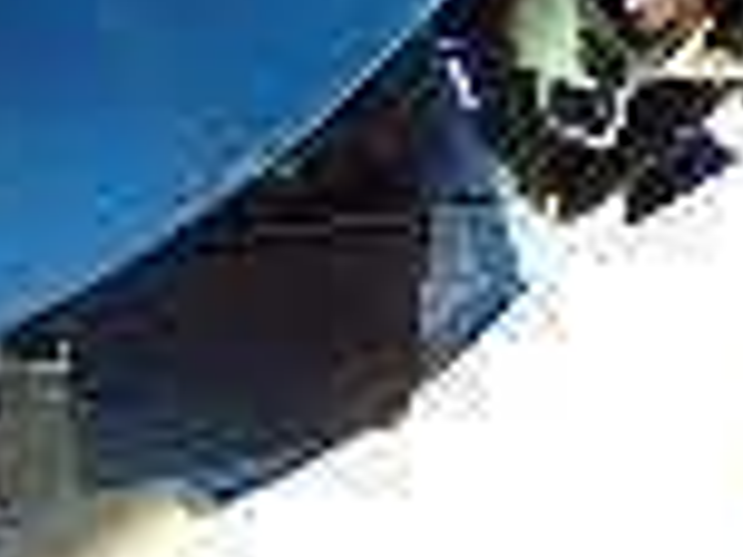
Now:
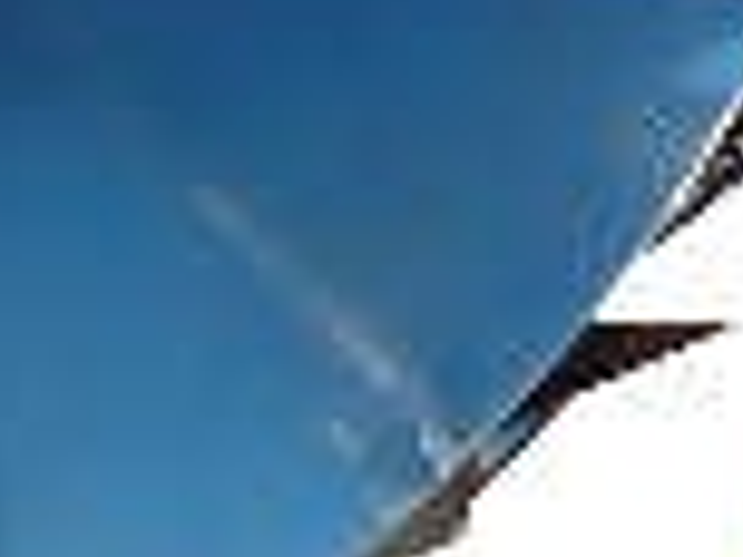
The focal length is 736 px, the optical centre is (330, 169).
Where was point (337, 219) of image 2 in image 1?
out of view
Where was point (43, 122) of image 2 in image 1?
out of view
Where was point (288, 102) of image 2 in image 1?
out of view
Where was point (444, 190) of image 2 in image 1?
out of view
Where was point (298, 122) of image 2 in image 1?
out of view
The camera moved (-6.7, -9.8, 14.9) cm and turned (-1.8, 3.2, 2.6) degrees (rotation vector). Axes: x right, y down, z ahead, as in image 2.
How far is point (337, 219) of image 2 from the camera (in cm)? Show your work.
Same point in image 1: out of view, so can't triangulate
Estimated depth ≈ 13.3 cm
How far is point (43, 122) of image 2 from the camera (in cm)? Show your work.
Same point in image 1: out of view, so can't triangulate
Estimated depth ≈ 10.3 cm
